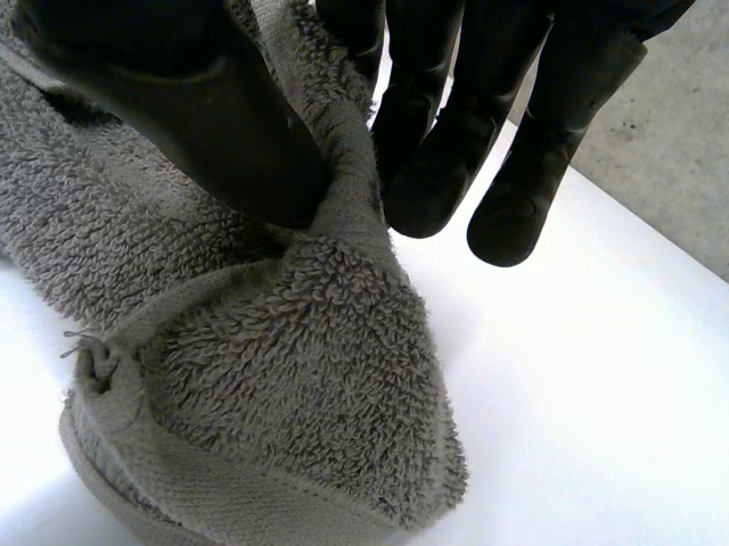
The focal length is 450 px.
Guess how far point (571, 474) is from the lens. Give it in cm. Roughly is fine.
31 centimeters or so.
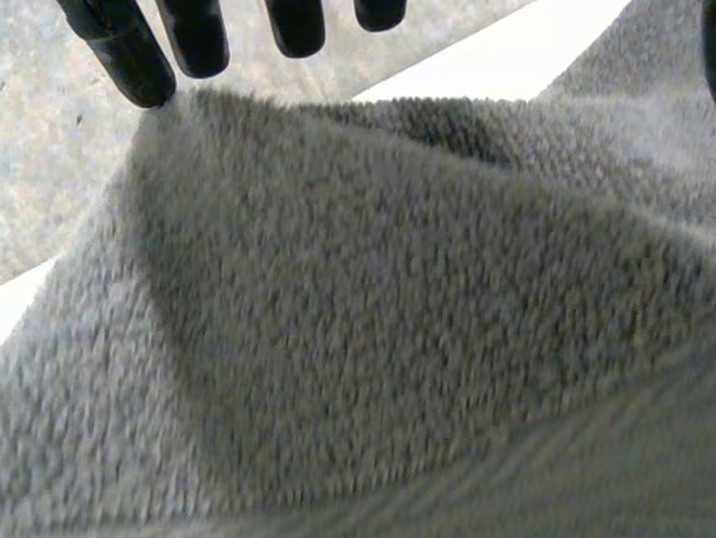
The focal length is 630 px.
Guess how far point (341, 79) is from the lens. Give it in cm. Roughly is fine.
64 centimeters or so.
